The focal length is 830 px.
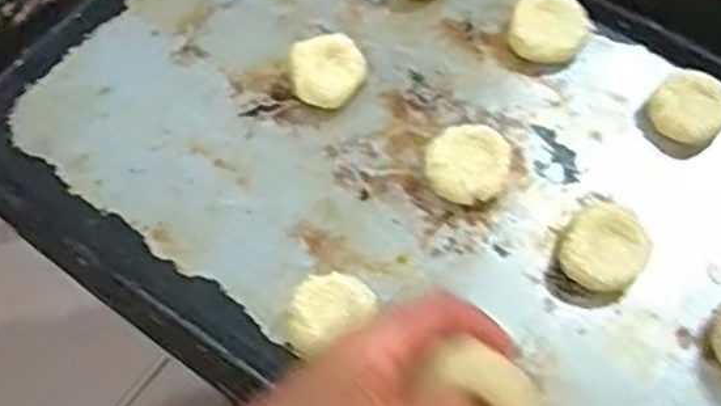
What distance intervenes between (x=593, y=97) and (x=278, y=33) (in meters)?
0.237

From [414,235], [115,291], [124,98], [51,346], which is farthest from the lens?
[51,346]

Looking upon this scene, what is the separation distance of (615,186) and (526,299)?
0.109m

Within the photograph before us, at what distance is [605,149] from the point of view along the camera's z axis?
22.65 inches

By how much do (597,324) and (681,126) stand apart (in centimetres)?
15.7

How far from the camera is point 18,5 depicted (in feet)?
1.894

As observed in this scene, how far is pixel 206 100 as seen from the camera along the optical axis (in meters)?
0.591

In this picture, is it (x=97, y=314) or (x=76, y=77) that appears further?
(x=97, y=314)

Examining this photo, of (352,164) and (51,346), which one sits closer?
(352,164)

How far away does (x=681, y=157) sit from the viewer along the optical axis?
1.892 ft

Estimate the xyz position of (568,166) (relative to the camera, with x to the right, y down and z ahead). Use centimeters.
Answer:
(14.2, -2.5, 56.7)

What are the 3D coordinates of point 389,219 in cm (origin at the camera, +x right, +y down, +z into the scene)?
(1.9, 1.1, 54.2)

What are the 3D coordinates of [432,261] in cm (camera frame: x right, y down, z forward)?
(4.6, 3.7, 52.8)

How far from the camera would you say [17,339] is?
116.9 centimetres

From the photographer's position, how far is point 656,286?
20.83 inches

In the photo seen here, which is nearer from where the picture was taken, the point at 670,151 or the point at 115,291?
the point at 115,291

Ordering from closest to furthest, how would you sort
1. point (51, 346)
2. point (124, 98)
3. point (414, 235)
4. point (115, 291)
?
point (115, 291) < point (414, 235) < point (124, 98) < point (51, 346)

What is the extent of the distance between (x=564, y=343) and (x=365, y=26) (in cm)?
27.7

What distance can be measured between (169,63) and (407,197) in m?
0.206

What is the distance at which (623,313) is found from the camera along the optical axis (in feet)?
1.694

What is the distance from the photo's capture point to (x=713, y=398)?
49.4 cm

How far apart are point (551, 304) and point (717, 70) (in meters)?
0.233

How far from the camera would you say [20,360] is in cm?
116.5
